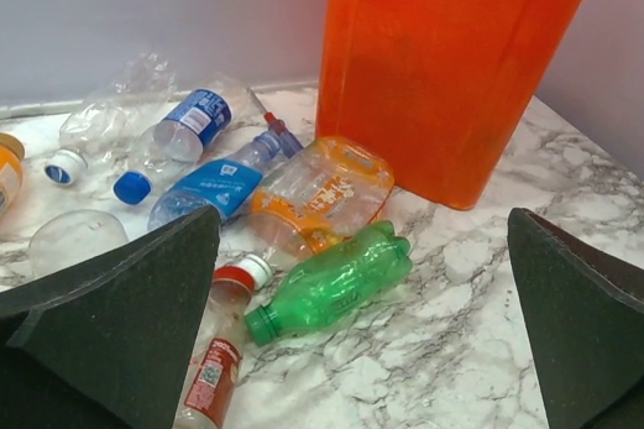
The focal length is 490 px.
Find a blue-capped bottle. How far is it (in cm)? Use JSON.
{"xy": [173, 145], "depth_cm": 53.4}
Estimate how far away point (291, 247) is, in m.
0.473
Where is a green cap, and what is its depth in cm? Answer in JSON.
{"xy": [263, 331], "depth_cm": 39.8}
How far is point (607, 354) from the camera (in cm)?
8.4
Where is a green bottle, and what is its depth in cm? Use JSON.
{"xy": [340, 278], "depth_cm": 42.4}
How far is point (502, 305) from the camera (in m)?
0.506
